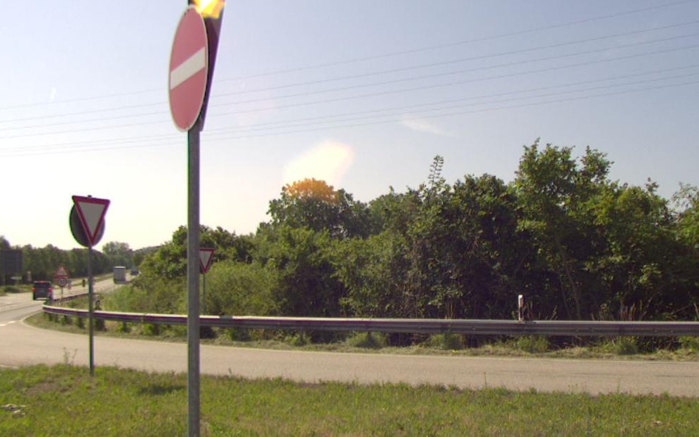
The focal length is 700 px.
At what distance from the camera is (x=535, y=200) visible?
22.1m

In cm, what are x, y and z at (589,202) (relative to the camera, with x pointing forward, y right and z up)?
(2142, 738, 46)

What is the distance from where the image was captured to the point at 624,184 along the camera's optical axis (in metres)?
24.3

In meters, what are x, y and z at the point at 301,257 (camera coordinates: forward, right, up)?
(26.81, -1.85, -1.46)

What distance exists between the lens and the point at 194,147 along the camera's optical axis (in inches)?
174

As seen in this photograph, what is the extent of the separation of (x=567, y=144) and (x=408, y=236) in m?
6.43

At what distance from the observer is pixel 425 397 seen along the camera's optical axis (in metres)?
8.43

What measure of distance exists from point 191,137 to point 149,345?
49.5 feet

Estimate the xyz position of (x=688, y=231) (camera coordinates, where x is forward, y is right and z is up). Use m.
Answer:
(21.81, 10.69, -0.38)

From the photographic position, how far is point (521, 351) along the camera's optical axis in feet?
50.2

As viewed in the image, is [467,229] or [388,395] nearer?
[388,395]

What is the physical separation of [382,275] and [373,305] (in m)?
1.09

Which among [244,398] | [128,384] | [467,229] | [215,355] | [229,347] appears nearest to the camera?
[244,398]

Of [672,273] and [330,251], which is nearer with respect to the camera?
[672,273]

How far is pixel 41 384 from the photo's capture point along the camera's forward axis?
979cm

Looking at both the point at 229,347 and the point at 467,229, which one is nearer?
the point at 229,347

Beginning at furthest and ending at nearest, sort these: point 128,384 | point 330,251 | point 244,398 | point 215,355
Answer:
point 330,251
point 215,355
point 128,384
point 244,398

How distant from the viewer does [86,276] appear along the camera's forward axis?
243 ft

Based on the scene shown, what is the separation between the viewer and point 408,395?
8.61 metres

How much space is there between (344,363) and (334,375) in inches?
74.5

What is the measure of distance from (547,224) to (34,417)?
19.1m

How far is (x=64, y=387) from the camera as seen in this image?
9577mm

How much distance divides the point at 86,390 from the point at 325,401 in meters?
3.46
